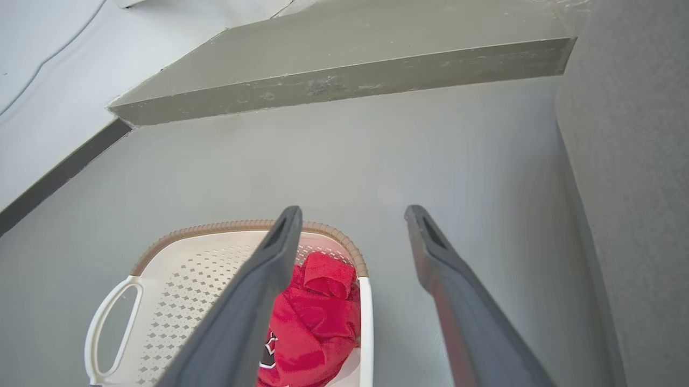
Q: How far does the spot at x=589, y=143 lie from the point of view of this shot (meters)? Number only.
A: 0.24
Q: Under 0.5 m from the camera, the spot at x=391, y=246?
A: Yes
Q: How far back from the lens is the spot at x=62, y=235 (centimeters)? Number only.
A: 60
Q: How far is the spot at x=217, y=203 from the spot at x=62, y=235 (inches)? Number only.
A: 17
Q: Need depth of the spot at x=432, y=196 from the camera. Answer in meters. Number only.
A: 0.41
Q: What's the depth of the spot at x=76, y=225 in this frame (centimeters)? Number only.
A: 60
